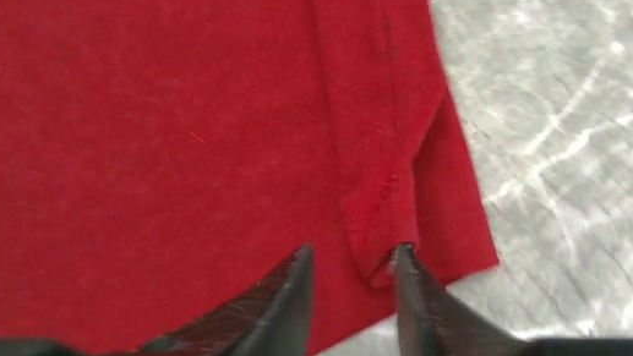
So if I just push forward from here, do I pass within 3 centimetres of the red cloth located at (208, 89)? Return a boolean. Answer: False
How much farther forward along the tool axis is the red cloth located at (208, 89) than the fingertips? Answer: 6.3 centimetres
